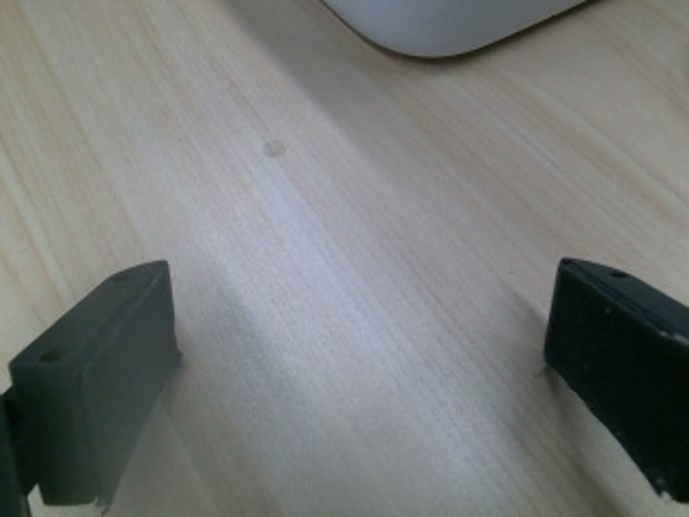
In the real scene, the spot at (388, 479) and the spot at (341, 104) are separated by 10 cm, point to point.
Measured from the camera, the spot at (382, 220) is 12 cm away.
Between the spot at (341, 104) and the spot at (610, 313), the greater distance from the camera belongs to the spot at (341, 104).
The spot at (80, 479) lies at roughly 6 cm from the camera.
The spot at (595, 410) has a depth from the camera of 9 cm.
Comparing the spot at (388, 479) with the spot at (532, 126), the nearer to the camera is the spot at (388, 479).
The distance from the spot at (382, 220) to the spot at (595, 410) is 6 cm.
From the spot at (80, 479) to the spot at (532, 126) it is 13 cm.
